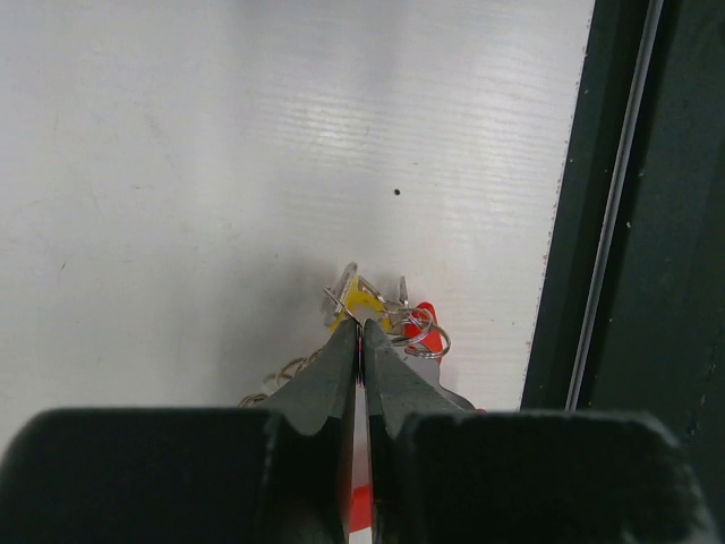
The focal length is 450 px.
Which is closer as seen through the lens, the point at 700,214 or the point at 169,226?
the point at 169,226

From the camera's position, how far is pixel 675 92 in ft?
0.679

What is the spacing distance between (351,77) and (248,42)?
0.148 ft

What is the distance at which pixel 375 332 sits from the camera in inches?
5.18

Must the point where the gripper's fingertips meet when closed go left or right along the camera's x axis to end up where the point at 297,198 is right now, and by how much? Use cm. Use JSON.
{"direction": "left", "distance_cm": 2.9}

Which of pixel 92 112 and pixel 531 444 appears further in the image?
pixel 92 112

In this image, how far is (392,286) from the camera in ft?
0.700

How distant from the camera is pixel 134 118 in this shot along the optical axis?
0.186m

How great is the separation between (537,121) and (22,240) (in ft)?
0.775

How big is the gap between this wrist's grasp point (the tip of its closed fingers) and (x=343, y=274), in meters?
0.063

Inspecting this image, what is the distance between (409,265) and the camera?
8.35 inches

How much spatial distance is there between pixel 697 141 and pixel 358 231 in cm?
17.0

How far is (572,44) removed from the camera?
0.199 m

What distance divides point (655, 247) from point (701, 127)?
60mm

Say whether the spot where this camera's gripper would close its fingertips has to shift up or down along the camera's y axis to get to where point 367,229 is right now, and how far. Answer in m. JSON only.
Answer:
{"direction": "up", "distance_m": 0.040}

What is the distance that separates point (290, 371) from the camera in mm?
217

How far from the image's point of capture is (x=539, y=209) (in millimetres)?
213

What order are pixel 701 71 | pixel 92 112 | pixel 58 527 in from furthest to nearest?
pixel 701 71 > pixel 92 112 > pixel 58 527

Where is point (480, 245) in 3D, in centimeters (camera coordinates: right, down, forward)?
(5.6, -1.6, 21.4)

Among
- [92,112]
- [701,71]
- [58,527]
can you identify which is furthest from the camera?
[701,71]

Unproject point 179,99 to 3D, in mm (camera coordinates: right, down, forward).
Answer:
(-78, -76, 186)

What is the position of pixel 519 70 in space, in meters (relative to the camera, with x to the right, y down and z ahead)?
(0.070, -0.094, 0.198)

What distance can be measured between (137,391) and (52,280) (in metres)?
0.063

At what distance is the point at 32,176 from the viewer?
0.186 meters

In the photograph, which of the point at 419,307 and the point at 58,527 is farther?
the point at 419,307

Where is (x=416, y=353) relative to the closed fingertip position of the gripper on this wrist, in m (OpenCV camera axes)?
(0.026, 0.018, 0.063)

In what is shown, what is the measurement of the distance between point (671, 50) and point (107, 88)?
0.251m
